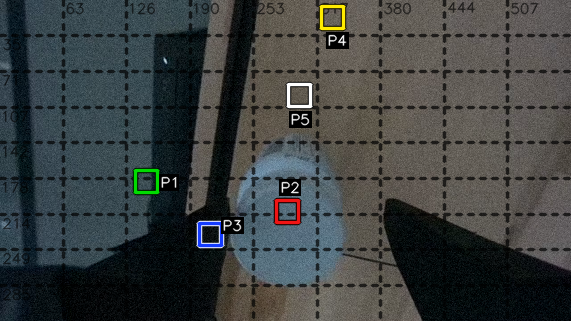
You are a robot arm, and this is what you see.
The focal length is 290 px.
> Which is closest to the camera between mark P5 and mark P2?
mark P2
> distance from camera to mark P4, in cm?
approx. 17.0 centimetres
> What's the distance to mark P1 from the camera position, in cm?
approx. 116.9 centimetres
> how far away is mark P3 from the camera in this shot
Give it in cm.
approx. 8.2 centimetres
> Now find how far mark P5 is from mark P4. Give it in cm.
approx. 4.9 centimetres
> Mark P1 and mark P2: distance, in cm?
approx. 120.9 centimetres
